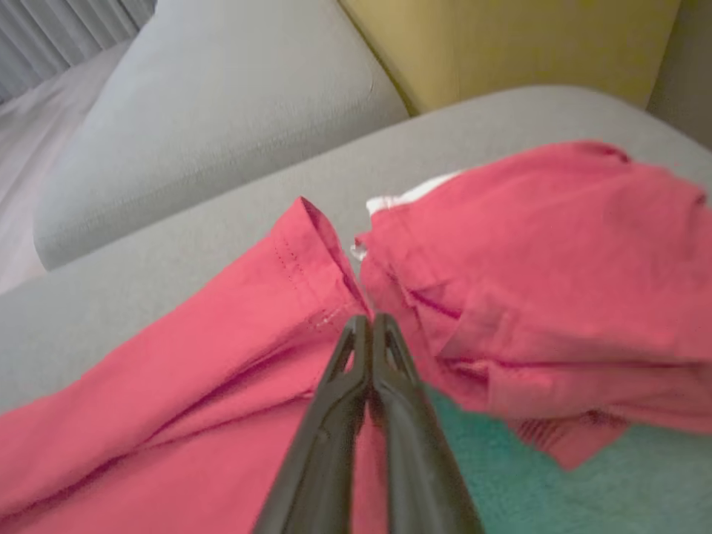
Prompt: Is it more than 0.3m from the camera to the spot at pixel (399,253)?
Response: No

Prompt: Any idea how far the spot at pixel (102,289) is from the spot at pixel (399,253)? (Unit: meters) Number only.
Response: 0.251

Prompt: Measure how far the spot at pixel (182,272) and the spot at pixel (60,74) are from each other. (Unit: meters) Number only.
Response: 3.713

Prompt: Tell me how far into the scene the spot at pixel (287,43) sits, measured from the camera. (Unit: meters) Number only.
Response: 0.589

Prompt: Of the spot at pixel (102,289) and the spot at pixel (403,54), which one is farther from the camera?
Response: spot at pixel (403,54)

